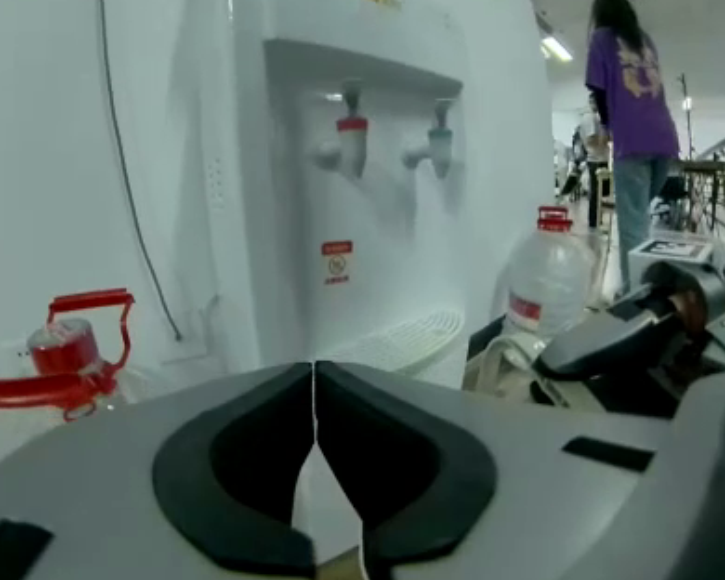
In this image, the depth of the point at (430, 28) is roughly 22.3 cm.
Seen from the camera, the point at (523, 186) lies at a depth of 96.6 cm.
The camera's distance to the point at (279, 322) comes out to 23.8 cm.
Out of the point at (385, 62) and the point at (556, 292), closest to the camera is the point at (385, 62).
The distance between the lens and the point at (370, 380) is 10.2 cm.
